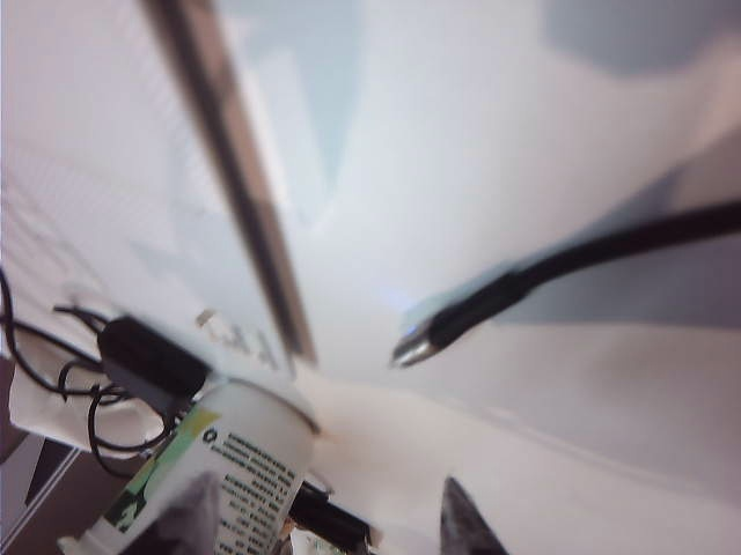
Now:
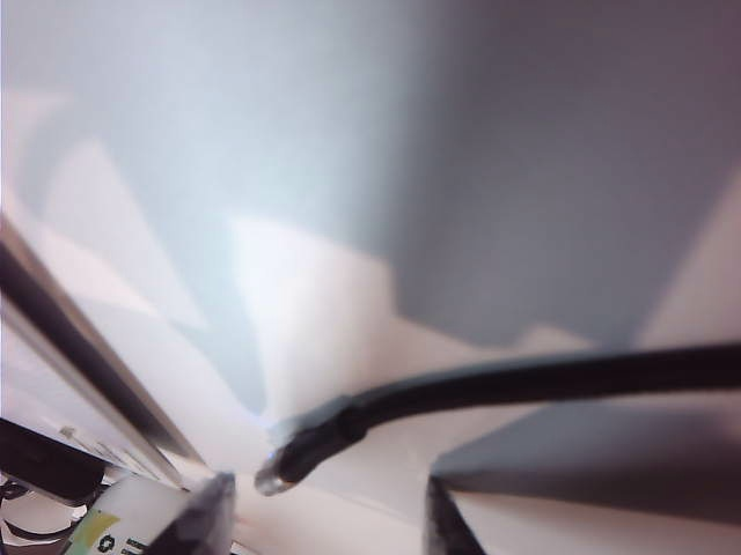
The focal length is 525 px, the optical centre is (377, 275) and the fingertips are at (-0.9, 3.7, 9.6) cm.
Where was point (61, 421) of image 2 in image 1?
[206, 302]
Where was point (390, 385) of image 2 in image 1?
[556, 244]
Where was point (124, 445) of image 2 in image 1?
[261, 326]
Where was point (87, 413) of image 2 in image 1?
[243, 285]
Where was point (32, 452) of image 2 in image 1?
[144, 351]
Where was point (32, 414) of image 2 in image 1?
[180, 297]
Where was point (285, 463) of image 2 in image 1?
[434, 329]
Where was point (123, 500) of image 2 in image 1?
[224, 400]
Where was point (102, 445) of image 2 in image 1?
[235, 331]
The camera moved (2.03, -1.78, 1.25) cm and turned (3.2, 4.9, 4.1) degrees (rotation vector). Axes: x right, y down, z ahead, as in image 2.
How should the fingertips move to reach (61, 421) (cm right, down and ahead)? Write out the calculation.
Match in image 1: (206, 302)
Lens distortion: small
With the camera's turn undone = (206, 302) rotated by (-3.2, -4.9, -4.1) degrees = (157, 347)
Parallax in x = 157 - 61 = 96 px
Pixels from centre = 157 - 377 = -220 px
Depth = (focal length * move right - pixels from centre * move ahead) / parallax = (525 * 2.03 - (-220) * 1.25) / 96 = (1065.75 - (-275)) / 96 = 1340.75 / 96 = 14.0 cm
Right of the camera = (x - centre x) * depth / focal length = (61 - 377) * 14.0 / 525 = -8.4 cm
Down from the camera = (y - centre y) * depth / focal length = (421 - 275) * 14.0 / 525 = 3.9 cm
From the fingertips = (right, down, depth) - fingertips = (-8.4, 3.9, 14.0) - (-0.9, 3.7, 9.6) = (-7.5, 0.2, 4.4) cm
Would closing now pinch that exact spot? no
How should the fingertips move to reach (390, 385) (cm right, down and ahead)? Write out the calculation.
Match in image 1: (556, 244)
Lens distortion: small
With the camera's turn undone = (556, 244) rotated by (-3.2, -4.9, -4.1) degrees = (505, 263)
Parallax in y = 263 - 385 = -122 px
Pixels from centre = 263 - 275 = -12 px
Depth = (focal length * move down - pixels from centre * move ahead) / parallax = (525 * (-1.78) - (-12) * 1.25) / (-122) = (-934.5 - (-15)) / (-122) = -919.5 / (-122) = 7.5 cm
Right of the camera = (x - centre x) * depth / focal length = (390 - 377) * 7.5 / 525 = 0.2 cm
Down from the camera = (y - centre y) * depth / focal length = (385 - 275) * 7.5 / 525 = 1.6 cm
From the fingertips = (right, down, depth) - fingertips = (0.2, 1.6, 7.5) - (-0.9, 3.7, 9.6) = (1.1, -2.1, -2.1) cm
Would closing now pinch that exact spot? no
